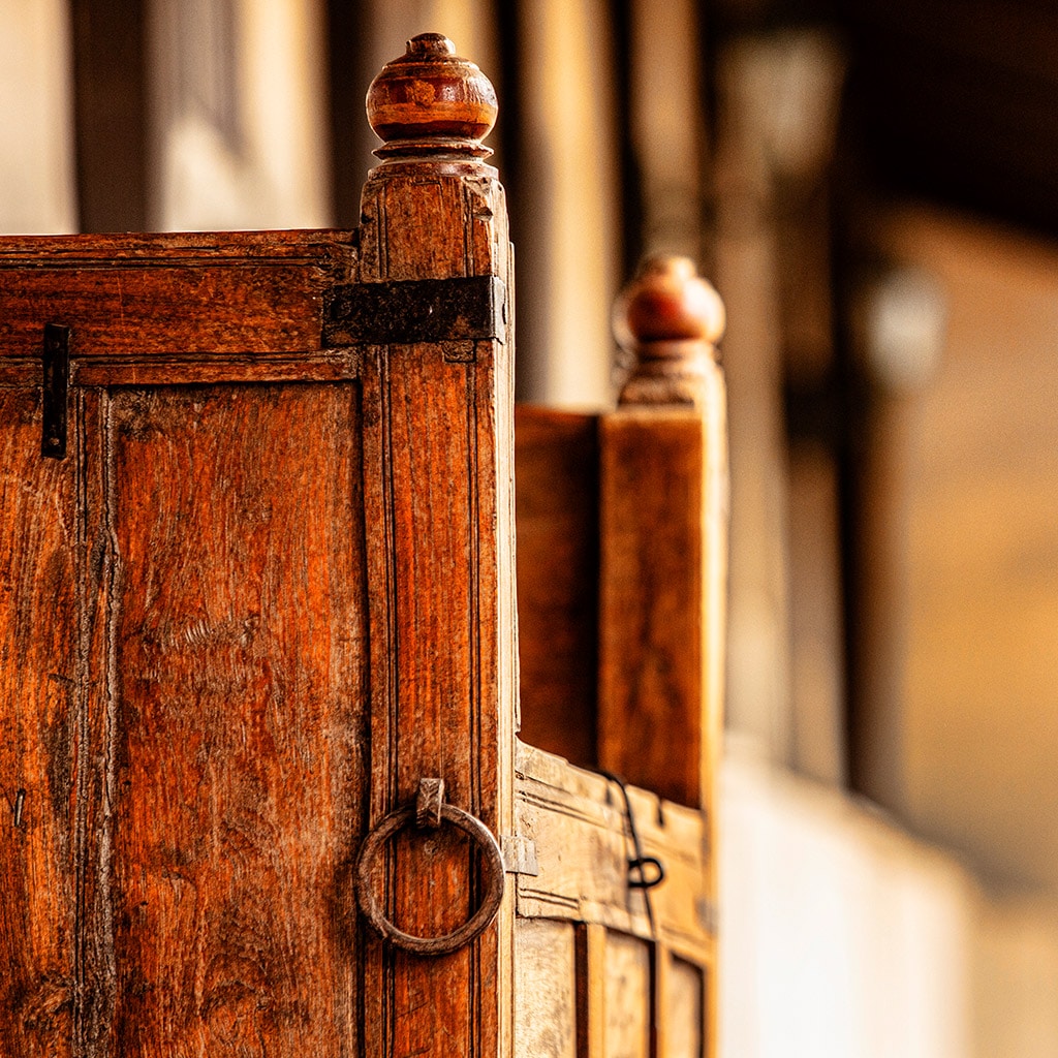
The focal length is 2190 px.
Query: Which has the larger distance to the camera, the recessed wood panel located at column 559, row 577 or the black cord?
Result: recessed wood panel
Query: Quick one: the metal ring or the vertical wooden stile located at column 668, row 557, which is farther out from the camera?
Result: vertical wooden stile
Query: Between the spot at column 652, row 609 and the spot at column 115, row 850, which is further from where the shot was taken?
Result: spot at column 652, row 609
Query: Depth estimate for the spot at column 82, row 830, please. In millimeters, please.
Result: 992
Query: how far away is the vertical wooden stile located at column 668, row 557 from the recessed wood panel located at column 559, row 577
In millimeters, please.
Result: 84
